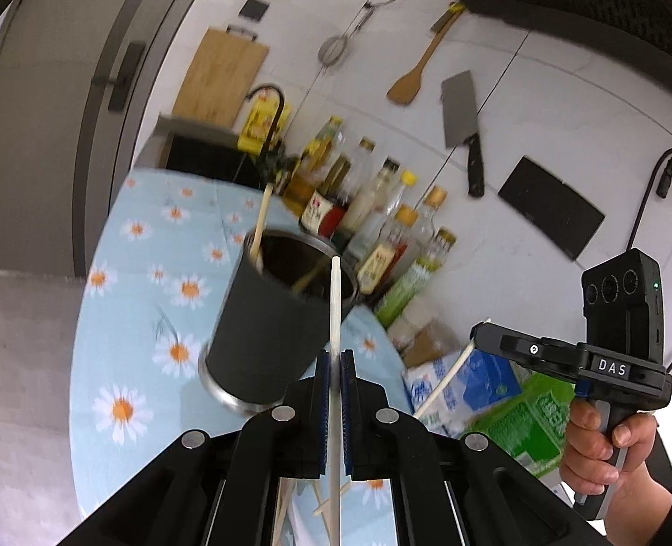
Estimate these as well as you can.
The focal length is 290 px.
the camera and the point at (324,433) more than 3 cm apart?
Yes.
Please tell me whether the point at (291,279) or the point at (150,209) is farther from the camera. Tell me briefly.
The point at (150,209), by depth.
What's the camera-distance offset of the point at (326,152) beyond the point at (122,427)? Tell me briefly.
The point at (326,152) is 50.1 cm farther back.
camera to the point at (517,403) distance pls
Tell me briefly.
31.9 cm, roughly.
Camera distance of the point at (168,419)? Tell me briefly.
Somewhere near 21.5 cm.
Let me check the distance from the point at (517,403) to the point at (122,427). Tell me briefly.
I get 47.7 cm.
Next, the distance between the point at (324,433) and the point at (291,279). Tell me briefly.
I'd say 22.9 cm.
Estimate the real-world distance between the point at (168,419) and the point at (326,152). Tell me briefly.
About 65.6 cm apart.
